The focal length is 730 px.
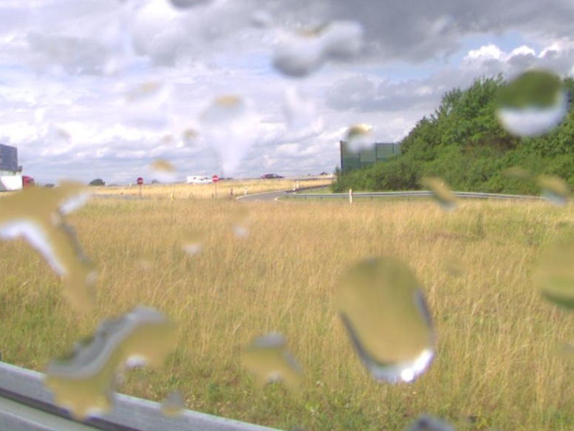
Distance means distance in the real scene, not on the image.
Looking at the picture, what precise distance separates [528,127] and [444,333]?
56.0 m

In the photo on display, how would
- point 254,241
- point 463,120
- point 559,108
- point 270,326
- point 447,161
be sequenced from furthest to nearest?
point 463,120 > point 447,161 > point 559,108 > point 254,241 > point 270,326

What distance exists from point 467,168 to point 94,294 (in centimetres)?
5759

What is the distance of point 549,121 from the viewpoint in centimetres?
6090

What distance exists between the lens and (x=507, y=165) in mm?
60051

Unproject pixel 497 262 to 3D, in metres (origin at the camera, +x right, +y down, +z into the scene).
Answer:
(4.93, 1.05, 17.66)

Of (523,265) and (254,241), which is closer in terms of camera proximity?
(523,265)

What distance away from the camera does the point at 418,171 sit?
78182mm

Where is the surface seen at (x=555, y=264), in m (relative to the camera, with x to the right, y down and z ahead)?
(6.50, 1.14, 18.33)

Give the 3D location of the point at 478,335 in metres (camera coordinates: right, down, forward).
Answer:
(2.09, 1.27, 8.26)

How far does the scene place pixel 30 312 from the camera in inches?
338

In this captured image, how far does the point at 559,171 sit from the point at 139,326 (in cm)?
5181

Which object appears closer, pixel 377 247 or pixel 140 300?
pixel 140 300

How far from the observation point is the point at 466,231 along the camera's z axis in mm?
23481

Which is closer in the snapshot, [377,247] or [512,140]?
[377,247]

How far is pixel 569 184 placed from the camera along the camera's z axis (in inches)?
2162

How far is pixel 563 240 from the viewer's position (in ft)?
71.8

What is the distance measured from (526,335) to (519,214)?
23.6 m

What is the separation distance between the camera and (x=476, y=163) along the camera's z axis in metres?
61.8

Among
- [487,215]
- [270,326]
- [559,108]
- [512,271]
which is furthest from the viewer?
[559,108]

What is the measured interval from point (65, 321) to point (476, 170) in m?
56.2

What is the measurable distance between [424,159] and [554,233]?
57.5 metres

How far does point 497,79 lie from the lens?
7183 centimetres
